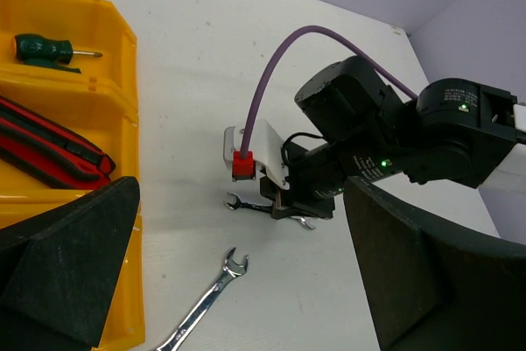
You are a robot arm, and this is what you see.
### Starting a slow downward pan at the top of the picture, which would a viewer see before the other: the silver open-end wrench at (232, 270) or the small wrench at (255, 207)?
A) the silver open-end wrench
B) the small wrench
B)

### With x growing to the right, is centre_x minus the yellow tray at (94, 103)'s x greater than zero?
A) no
B) yes
B)

